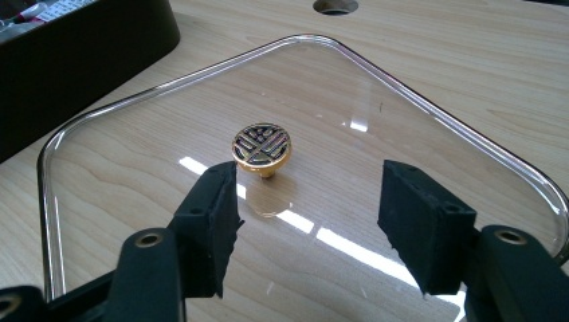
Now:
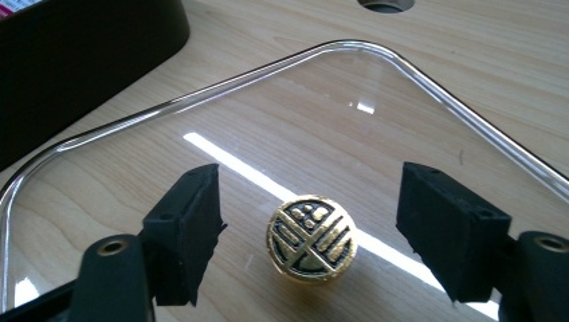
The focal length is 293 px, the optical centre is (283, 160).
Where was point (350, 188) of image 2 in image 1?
[299, 131]
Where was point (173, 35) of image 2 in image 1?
[167, 38]
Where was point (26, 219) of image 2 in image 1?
[62, 165]
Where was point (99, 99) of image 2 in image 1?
[111, 86]
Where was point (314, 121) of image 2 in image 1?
[275, 91]
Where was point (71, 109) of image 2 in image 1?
[91, 92]
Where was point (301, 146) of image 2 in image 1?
[264, 108]
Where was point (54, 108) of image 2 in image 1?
[78, 90]
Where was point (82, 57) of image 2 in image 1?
[99, 51]
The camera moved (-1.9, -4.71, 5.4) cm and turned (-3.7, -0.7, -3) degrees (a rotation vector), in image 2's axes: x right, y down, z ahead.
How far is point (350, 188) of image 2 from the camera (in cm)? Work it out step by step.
Same point in image 1: (299, 131)
Lens distortion: small
Without the rotation = (299, 131) rotated by (3.7, 0.7, 3) degrees = (305, 113)
Parallax in y = 113 − 188 = -75 px
Pixels from centre = 113 − 160 = -47 px
Depth = (focal length × move down − pixels from centre × move ahead) / parallax = (293 × (-4.71) − (-47) × 5.4) / (-75) = (-1380.03 − (-253.8)) / (-75) = -1126.23 / (-75) = 15.0 cm
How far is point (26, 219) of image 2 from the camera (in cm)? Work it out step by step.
Same point in image 1: (62, 165)
Lens distortion: small
Without the rotation = (62, 165) rotated by (3.7, 0.7, 3) degrees = (68, 135)
Parallax in y = 135 − 219 = -84 px
Pixels from centre = 135 − 160 = -25 px
Depth = (focal length × move down − pixels from centre × move ahead) / parallax = (293 × (-4.71) − (-25) × 5.4) / (-84) = (-1380.03 − (-135)) / (-84) = -1245.03 / (-84) = 14.8 cm
